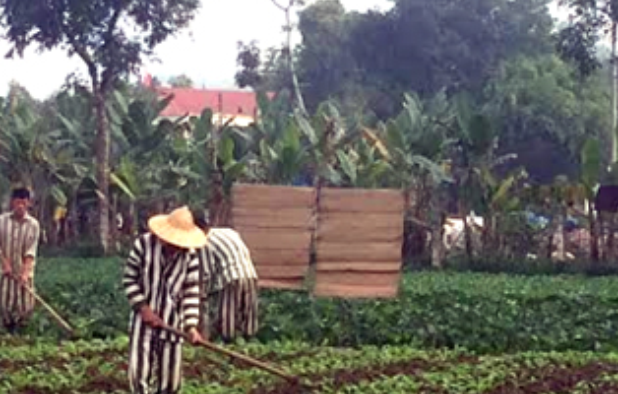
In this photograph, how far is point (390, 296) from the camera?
18193 millimetres

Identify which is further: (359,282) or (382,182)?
(382,182)

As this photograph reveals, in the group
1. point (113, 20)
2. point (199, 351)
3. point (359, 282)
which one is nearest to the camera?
point (199, 351)

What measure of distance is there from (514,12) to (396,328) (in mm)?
32768

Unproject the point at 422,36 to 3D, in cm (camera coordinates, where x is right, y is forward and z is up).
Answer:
(353, 4708, 500)

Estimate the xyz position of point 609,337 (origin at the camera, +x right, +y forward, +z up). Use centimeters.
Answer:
(324, 1623, -152)

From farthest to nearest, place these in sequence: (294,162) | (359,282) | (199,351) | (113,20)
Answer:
(113,20)
(294,162)
(359,282)
(199,351)

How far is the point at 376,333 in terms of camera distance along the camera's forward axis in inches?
652

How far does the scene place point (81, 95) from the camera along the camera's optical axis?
111 feet

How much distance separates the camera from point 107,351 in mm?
14237

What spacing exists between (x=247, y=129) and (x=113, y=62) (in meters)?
3.45

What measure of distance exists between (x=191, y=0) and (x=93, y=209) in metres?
5.16

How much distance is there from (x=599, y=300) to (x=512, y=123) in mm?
23772

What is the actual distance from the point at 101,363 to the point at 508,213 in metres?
17.7

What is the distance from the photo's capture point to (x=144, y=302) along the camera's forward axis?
397 inches

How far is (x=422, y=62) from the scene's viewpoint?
47.4 meters

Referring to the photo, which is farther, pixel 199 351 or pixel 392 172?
pixel 392 172

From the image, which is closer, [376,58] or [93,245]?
[93,245]

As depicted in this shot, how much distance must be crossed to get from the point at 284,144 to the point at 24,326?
1221 centimetres

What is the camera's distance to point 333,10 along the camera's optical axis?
53818mm

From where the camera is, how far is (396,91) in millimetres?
47143

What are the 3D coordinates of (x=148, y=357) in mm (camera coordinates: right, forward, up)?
(-1080, 10016, -1079)

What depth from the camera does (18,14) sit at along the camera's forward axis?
32877 millimetres
